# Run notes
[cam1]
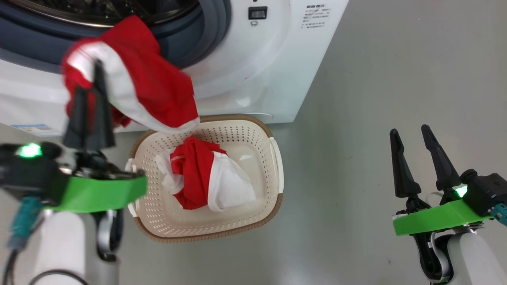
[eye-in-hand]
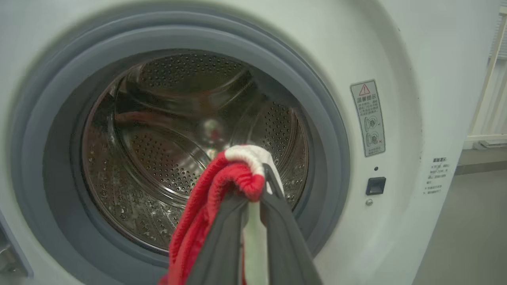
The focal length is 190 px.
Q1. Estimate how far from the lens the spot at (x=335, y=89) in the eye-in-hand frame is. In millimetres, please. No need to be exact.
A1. Roughly 161 mm from the viewpoint.

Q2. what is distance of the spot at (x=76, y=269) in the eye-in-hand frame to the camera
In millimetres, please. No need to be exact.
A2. Depth: 187 mm.

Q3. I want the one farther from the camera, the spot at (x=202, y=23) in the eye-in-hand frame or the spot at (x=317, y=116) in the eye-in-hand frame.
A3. The spot at (x=317, y=116) in the eye-in-hand frame, by depth.

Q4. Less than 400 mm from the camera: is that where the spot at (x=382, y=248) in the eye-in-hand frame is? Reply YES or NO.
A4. YES

